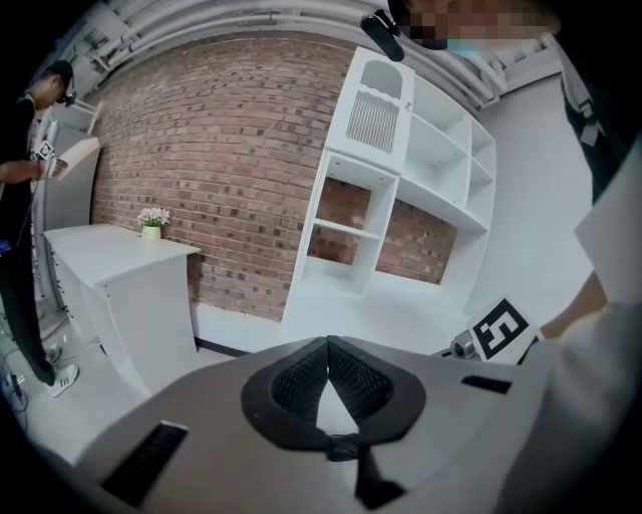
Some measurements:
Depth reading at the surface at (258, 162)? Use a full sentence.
From the look of it, the surface at (258, 162) is 682 mm from the camera.
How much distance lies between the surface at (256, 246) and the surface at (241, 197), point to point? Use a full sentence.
The distance from the surface at (256, 246) to the surface at (241, 197) is 275 mm.
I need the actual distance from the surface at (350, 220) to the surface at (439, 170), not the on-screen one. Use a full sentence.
In the real scene, the surface at (350, 220) and the surface at (439, 170) are separated by 628 mm, point to point.
